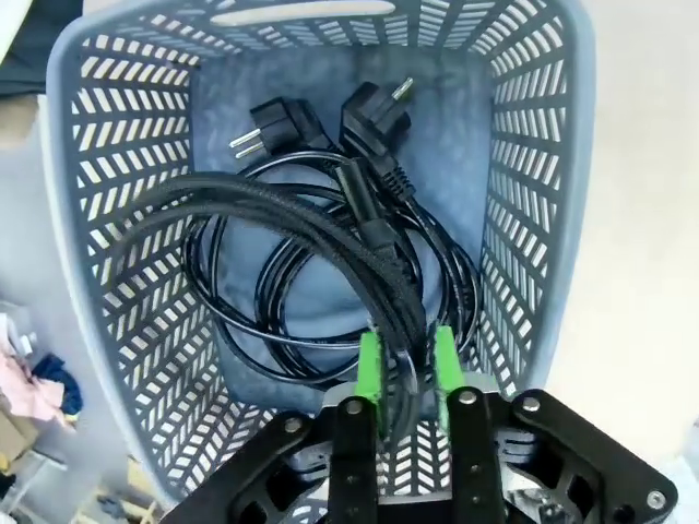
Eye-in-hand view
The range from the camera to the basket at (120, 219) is 0.19 m.
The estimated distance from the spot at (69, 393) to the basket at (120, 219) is 2.24 m.
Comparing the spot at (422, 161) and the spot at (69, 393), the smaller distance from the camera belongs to the spot at (422, 161).
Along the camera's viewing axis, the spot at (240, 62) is 0.23 m out.
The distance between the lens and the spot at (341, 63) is 0.22 m.
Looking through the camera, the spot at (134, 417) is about 0.21 m away.
